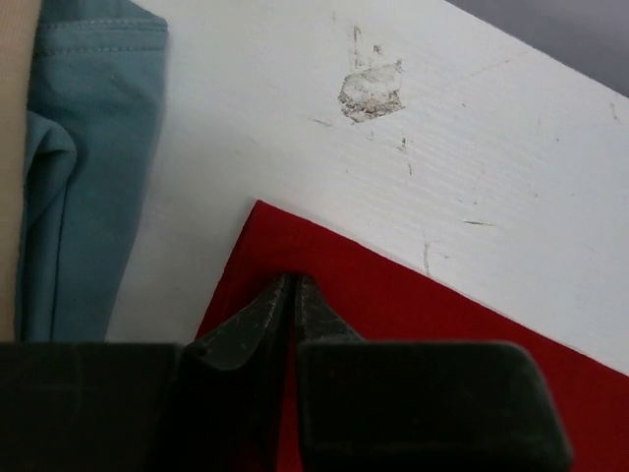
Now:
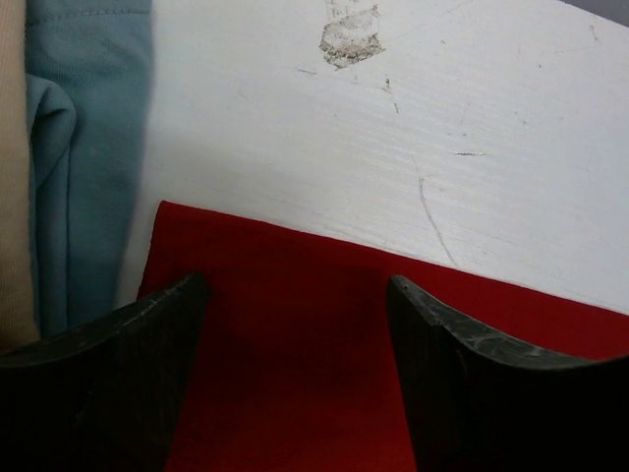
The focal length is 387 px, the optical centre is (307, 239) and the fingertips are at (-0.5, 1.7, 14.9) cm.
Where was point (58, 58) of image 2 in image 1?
[63, 92]
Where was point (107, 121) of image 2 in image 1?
[109, 160]
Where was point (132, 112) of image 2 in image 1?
[137, 153]
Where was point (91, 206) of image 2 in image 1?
[85, 249]
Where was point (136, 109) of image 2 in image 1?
[141, 150]
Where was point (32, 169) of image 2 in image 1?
[25, 212]
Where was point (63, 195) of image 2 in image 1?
[55, 236]
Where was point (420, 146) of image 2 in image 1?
[429, 210]
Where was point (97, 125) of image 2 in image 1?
[99, 164]
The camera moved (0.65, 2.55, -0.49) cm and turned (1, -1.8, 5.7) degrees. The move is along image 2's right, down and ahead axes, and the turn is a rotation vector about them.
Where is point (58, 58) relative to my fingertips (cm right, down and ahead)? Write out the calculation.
Match in image 1: (63, 92)
Lens distortion: small
Corrected for the turn = (63, 92) rotated by (-1, 1.8, -5.7) degrees = (68, 126)
Parallax in y = 126 − 58 = 68 px
Pixels from centre = 126 − 239 = -113 px
Depth = (focal length × move down − pixels from centre × move ahead) / parallax = (387 × 2.55 − (-113) × (-0.49)) / 68 = (986.85 − 55.37) / 68 = 931.48 / 68 = 13.7 cm
Right of the camera = (x − centre x) × depth / focal length = (58 − 307) × 13.7 / 387 = -8.8 cm
Down from the camera = (y − centre y) × depth / focal length = (58 − 239) × 13.7 / 387 = -6.4 cm
From the fingertips = (right, down, depth) − fingertips = (-8.8, -6.4, 13.7) − (-0.5, 1.7, 14.9) = (-8.3, -8.1, -1.2) cm
Between the fingers? no
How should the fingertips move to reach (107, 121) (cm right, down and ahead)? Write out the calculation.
Match in image 1: (109, 160)
Lens distortion: small
Corrected for the turn = (109, 160) rotated by (-1, 1.8, -5.7) degrees = (118, 187)
Parallax in y = 187 − 121 = 66 px
Pixels from centre = 187 − 239 = -52 px
Depth = (focal length × move down − pixels from centre × move ahead) / parallax = (387 × 2.55 − (-52) × (-0.49)) / 66 = (986.85 − 25.48) / 66 = 961.37 / 66 = 14.6 cm
Right of the camera = (x − centre x) × depth / focal length = (107 − 307) × 14.6 / 387 = -7.5 cm
Down from the camera = (y − centre y) × depth / focal length = (121 − 239) × 14.6 / 387 = -4.5 cm
From the fingertips = (right, down, depth) − fingertips = (-7.5, -4.5, 14.6) − (-0.5, 1.7, 14.9) = (-7.0, -6.2, -0.3) cm
Between the fingers? no
